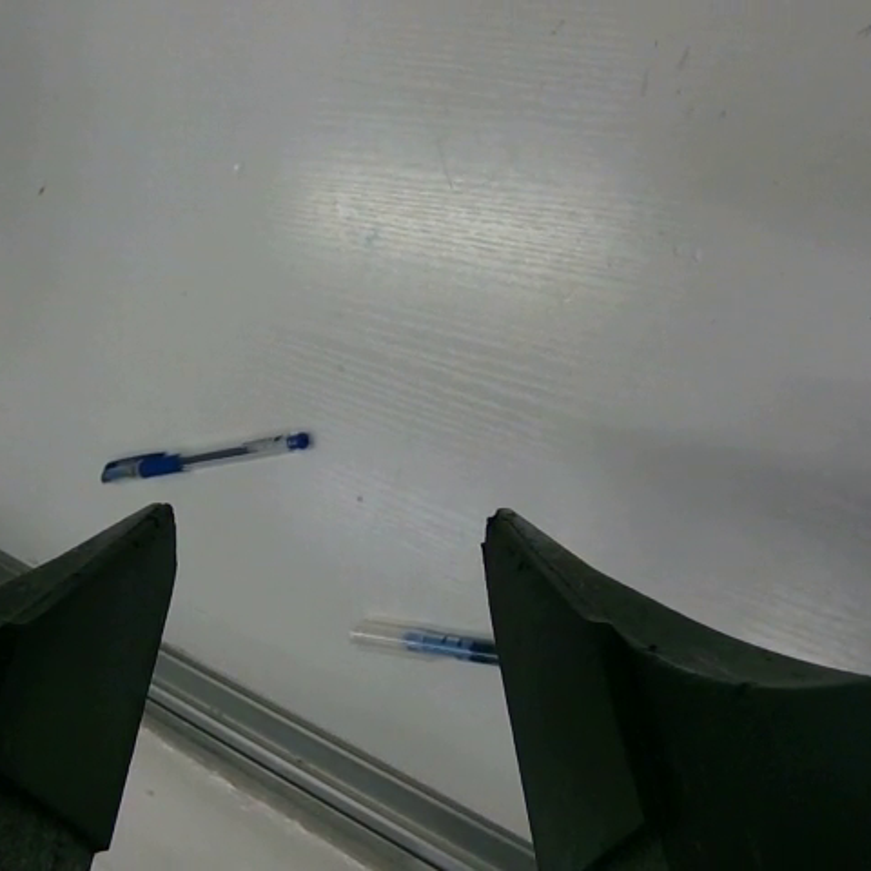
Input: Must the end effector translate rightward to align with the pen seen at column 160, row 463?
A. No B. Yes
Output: A.
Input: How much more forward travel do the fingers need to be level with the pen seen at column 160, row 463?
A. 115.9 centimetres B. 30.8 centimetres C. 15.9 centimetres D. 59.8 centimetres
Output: C.
